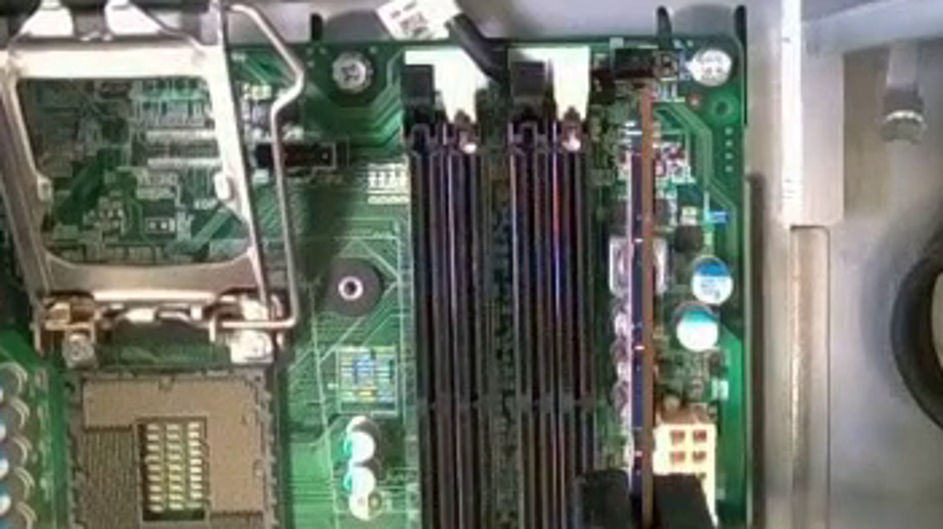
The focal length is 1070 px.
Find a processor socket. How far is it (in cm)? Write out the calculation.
Location: (151, 463)
Endpoints: (76, 472), (272, 469)
Size in pixels = sqrt((272 - 76)^2 + (472 - 469)^2) = 196 px
Physical size: about 4.0 cm
Depth = focal length * physical size / size in pixels = 1070 * 4.0 / 196 = 21.8 cm
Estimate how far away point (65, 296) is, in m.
0.21
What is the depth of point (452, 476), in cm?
21.5
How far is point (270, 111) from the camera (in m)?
0.21
